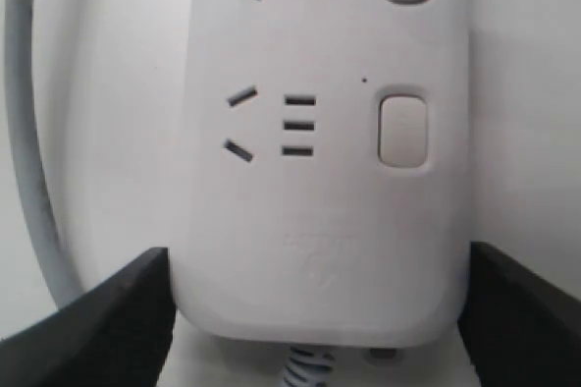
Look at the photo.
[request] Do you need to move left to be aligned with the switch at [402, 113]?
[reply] No
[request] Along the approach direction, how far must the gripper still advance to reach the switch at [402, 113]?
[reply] Roughly 10mm
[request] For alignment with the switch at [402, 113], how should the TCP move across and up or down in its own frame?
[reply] 20mm right and 45mm up
